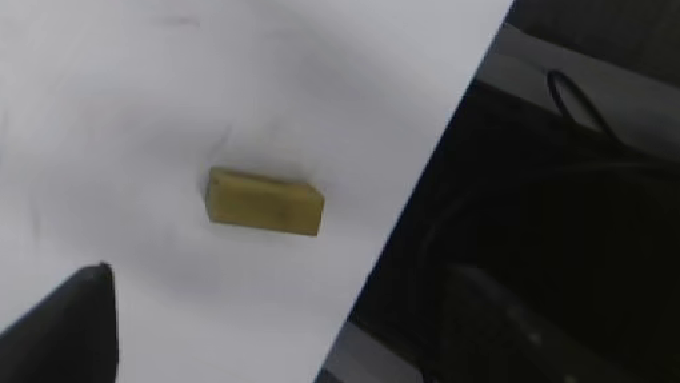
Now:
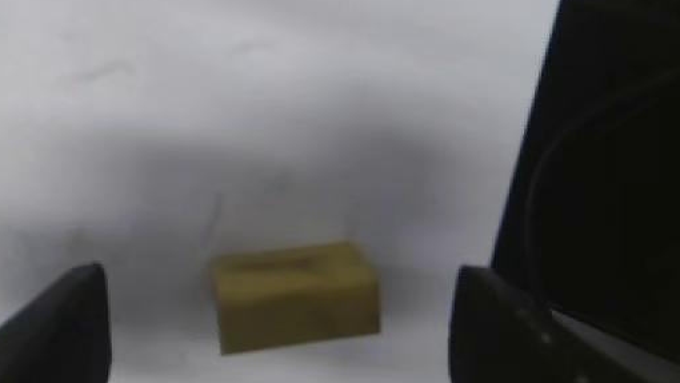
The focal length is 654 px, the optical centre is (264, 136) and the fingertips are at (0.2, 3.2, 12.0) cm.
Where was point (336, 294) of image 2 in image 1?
[296, 199]
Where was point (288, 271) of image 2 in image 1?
[266, 183]
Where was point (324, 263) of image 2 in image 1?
[290, 185]
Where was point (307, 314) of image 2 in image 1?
[274, 208]
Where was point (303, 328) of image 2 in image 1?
[269, 217]
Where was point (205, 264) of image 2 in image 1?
[207, 169]
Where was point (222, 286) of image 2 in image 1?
[221, 179]
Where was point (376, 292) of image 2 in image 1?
[321, 208]
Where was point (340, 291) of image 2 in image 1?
[299, 201]
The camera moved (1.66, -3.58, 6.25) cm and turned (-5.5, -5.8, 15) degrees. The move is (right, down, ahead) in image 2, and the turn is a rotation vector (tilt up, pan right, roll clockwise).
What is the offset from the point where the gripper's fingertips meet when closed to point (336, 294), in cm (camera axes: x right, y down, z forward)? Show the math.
In image 1: (296, 199)
Lens distortion: small
Corrected for the turn = (296, 199) rotated by (5.5, 5.8, -15) degrees = (369, 118)
Shift in y = 118 - 294 = -176 px
Pixels from centre = 118 - 136 = -18 px
Depth = (focal length * move down - pixels from centre * move ahead) / shift = (654 * (-3.58) - (-18) * 6.25) / (-176) = (-2341.32 - (-112.5)) / (-176) = -2228.82 / (-176) = 12.7 cm
Right of the camera = (x - centre x) * depth / focal length = (336 - 264) * 12.7 / 654 = 1.4 cm
Down from the camera = (y - centre y) * depth / focal length = (294 - 136) * 12.7 / 654 = 3.1 cm
From the fingertips = (right, down, depth) - fingertips = (1.4, 3.1, 12.7) - (0.2, 3.2, 12.0) = (1.2, -0.1, 0.7) cm
Is that point where the fingertips would close? maybe
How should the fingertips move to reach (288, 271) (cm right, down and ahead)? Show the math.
In image 1: (266, 183)
Lens distortion: small
Corrected for the turn = (266, 183) rotated by (5.5, 5.8, -15) degrees = (336, 110)
Shift in y = 110 - 271 = -161 px
Pixels from centre = 110 - 136 = -26 px
Depth = (focal length * move down - pixels from centre * move ahead) / shift = (654 * (-3.58) - (-26) * 6.25) / (-161) = (-2341.32 - (-162.5)) / (-161) = -2178.82 / (-161) = 13.5 cm
Right of the camera = (x - centre x) * depth / focal length = (288 - 264) * 13.5 / 654 = 0.5 cm
Down from the camera = (y - centre y) * depth / focal length = (271 - 136) * 13.5 / 654 = 2.8 cm
From the fingertips = (right, down, depth) - fingertips = (0.5, 2.8, 13.5) - (0.2, 3.2, 12.0) = (0.3, -0.4, 1.5) cm
Is that point where the fingertips would close? maybe
